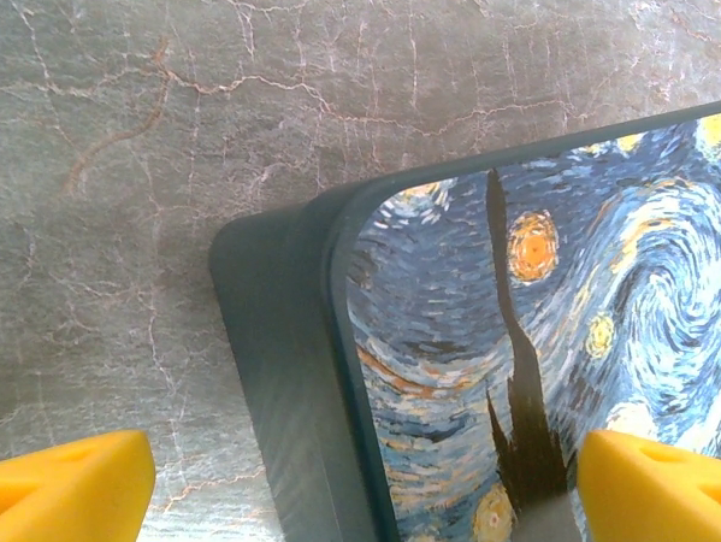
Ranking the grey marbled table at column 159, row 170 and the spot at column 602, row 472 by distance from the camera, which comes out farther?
the grey marbled table at column 159, row 170
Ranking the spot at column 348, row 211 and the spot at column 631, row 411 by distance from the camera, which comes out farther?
the spot at column 631, row 411
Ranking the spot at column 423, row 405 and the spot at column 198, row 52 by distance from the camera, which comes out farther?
the spot at column 198, row 52
